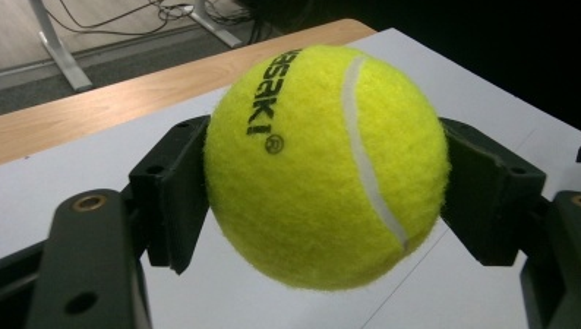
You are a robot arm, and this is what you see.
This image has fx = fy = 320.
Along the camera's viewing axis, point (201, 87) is 43.4 cm out.
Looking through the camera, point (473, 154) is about 8.5 cm away.
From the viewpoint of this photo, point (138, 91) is 40.8 cm away.
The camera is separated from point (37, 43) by 156.5 cm.
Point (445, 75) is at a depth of 51.3 cm.
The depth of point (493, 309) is 25.5 cm.
